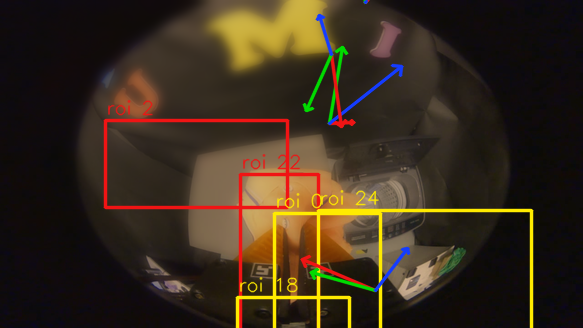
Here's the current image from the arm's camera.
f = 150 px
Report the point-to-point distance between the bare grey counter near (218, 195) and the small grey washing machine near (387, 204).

A string stretched from the bare grey counter near (218, 195) to the small grey washing machine near (387, 204) would measure 66.9 cm.

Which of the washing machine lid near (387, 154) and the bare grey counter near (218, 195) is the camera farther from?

Of the two, the washing machine lid near (387, 154) and the bare grey counter near (218, 195), the farther is the washing machine lid.

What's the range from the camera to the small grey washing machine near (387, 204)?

The small grey washing machine near (387, 204) appears at a camera distance of 56.2 cm.

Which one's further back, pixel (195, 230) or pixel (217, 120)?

Given pixel (195, 230) and pixel (217, 120), the farther one from the lens is pixel (217, 120).

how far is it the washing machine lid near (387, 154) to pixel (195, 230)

As the crow flies, the washing machine lid near (387, 154) to pixel (195, 230) is 55.1 cm.

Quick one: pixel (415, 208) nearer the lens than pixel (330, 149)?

Yes

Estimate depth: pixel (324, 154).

The camera depth at pixel (324, 154) is 30.6 cm.

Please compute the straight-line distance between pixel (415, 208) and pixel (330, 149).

The distance of pixel (415, 208) from pixel (330, 149) is about 82.6 cm.

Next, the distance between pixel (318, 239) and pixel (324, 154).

distance from pixel (318, 239) to pixel (324, 154) is roughly 22.8 cm

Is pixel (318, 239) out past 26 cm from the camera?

No

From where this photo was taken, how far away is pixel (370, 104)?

The camera sees pixel (370, 104) at a depth of 66.3 cm.

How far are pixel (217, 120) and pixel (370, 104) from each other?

Measured point to point, pixel (217, 120) and pixel (370, 104) are 78.9 cm apart.

